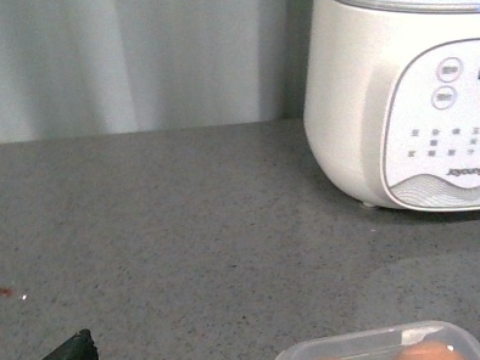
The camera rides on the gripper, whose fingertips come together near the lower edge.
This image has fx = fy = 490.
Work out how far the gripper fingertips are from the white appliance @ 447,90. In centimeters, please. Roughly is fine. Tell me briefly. Estimated at 30 cm.
